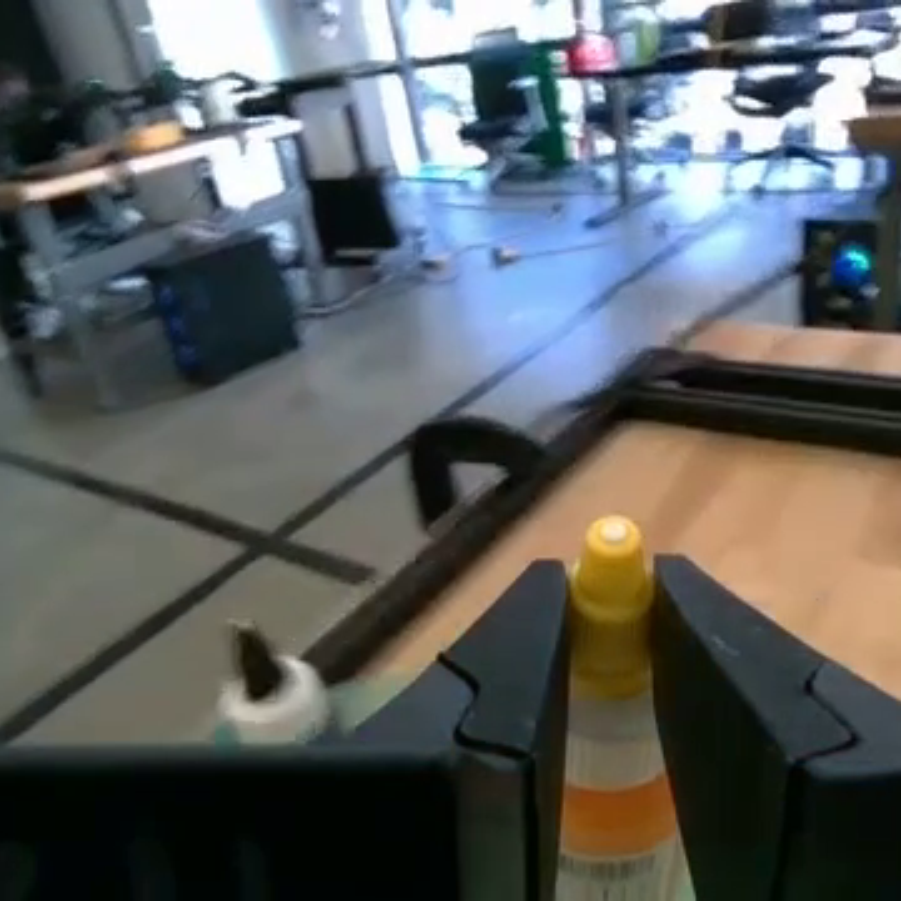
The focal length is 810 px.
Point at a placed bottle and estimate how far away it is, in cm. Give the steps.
Pixel: (271, 699)
Opposite edges: (226, 683), (321, 683)
Apparent span = 321 - 226 = 95 px
Actual span ≈ 2.9 cm
Depth = focal length × actual span / apparent span = 810 × 2.9 / 95 = 24.7 cm
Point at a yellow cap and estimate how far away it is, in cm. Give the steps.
Pixel: (611, 579)
Opposite edges: (611, 516), (611, 697)
Apparent span = 697 - 516 = 181 px
Actual span ≈ 2.2 cm
Depth = focal length × actual span / apparent span = 810 × 2.2 / 181 = 9.8 cm
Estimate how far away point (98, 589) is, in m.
1.973
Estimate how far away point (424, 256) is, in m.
4.191
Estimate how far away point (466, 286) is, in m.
3.723
